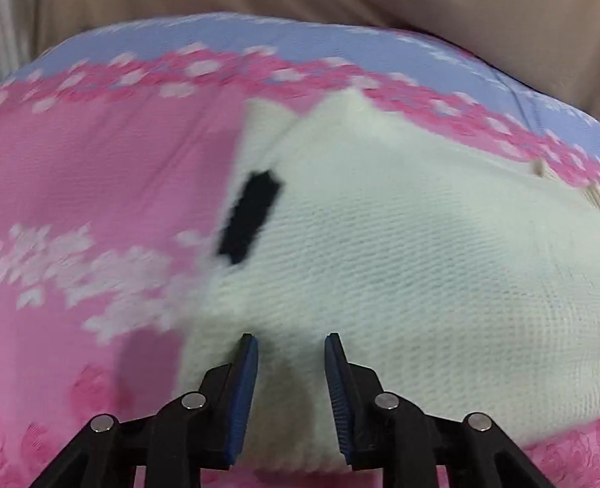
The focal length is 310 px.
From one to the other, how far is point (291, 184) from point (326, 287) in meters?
0.061

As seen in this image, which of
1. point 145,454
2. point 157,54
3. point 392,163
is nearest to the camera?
point 145,454

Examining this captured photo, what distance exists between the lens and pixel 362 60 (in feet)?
1.221

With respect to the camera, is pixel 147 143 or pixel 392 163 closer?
pixel 392 163

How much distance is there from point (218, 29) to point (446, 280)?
1.446 ft

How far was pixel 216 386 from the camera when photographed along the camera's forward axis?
3.29 inches

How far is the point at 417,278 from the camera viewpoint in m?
0.145

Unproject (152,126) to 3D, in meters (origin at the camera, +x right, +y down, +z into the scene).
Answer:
(-0.126, -0.103, 0.233)

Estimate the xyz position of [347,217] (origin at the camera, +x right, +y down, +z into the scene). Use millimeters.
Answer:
(24, -14, 160)

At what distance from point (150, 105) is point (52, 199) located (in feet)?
0.431

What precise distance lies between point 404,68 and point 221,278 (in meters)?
0.413

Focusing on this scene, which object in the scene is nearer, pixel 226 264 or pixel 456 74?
pixel 226 264

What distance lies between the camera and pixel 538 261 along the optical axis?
16.2 cm

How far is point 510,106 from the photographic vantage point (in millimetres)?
397

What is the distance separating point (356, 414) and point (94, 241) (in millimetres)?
177

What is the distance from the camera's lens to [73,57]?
33.1 cm

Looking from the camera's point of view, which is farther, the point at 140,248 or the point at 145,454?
the point at 140,248

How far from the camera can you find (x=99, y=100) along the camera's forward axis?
0.258 m

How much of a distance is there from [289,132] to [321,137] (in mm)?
22

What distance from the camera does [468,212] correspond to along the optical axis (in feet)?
0.583

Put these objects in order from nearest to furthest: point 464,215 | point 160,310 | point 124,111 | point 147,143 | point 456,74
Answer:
1. point 160,310
2. point 464,215
3. point 147,143
4. point 124,111
5. point 456,74

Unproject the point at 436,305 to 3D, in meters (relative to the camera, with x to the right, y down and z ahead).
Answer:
(0.066, 0.029, 0.137)

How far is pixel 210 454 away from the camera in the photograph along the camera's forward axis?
60 millimetres
